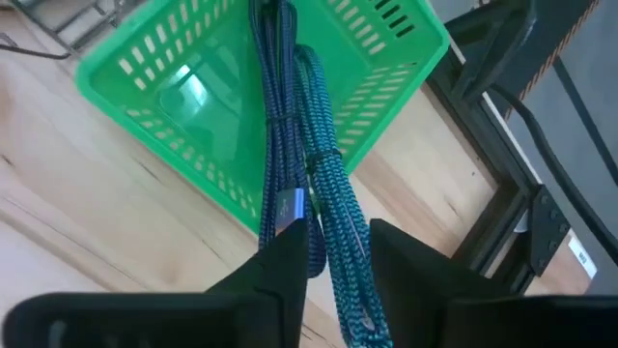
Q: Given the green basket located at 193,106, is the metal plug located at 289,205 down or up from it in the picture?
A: down
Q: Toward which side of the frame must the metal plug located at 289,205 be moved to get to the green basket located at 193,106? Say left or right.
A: left
